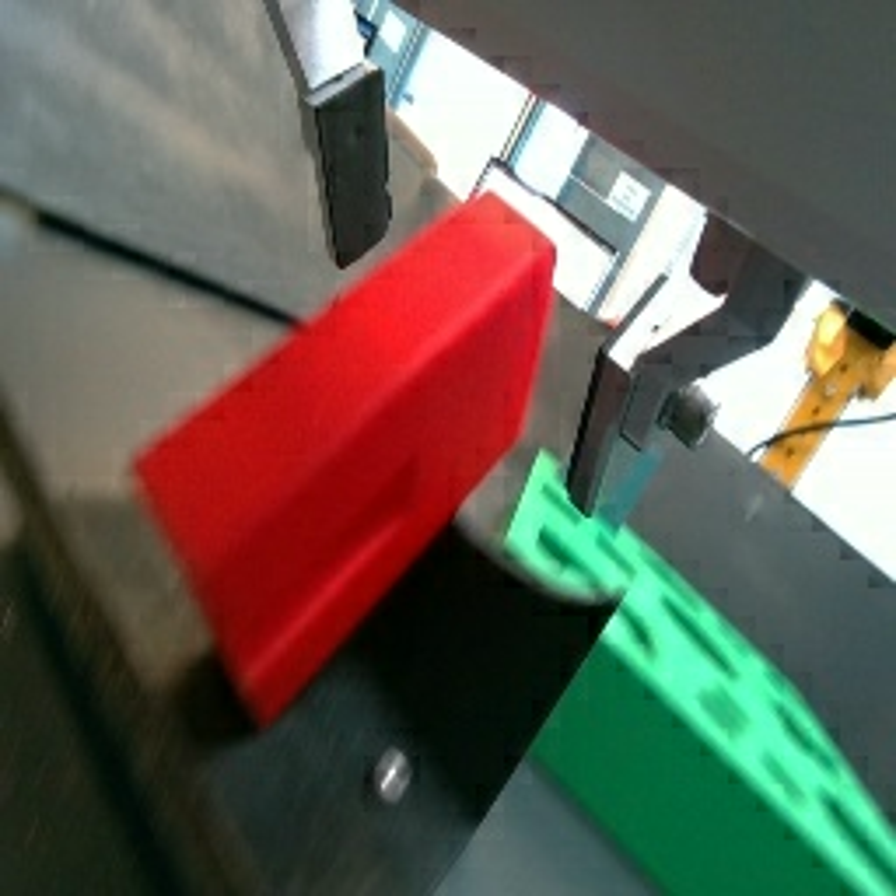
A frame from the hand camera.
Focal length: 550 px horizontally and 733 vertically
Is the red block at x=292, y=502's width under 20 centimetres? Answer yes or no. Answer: yes
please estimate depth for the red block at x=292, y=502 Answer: It's 10 centimetres away.
